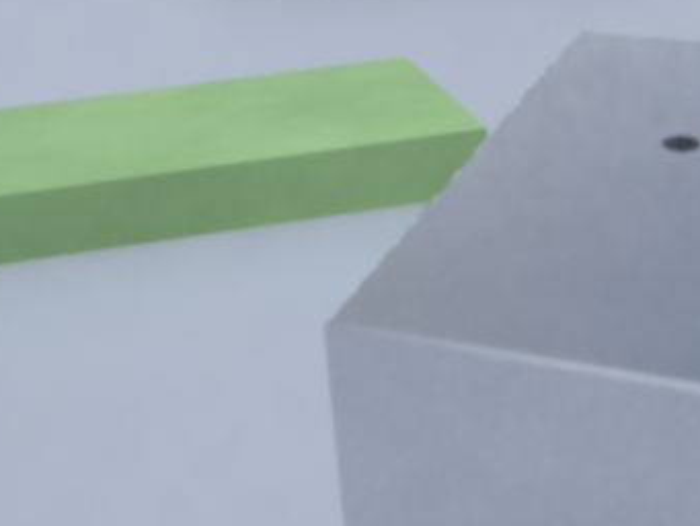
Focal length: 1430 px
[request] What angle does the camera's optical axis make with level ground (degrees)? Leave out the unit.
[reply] 29
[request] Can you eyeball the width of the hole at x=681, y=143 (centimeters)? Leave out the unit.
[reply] 0.4
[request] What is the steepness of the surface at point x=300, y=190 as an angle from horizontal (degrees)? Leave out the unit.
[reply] 90
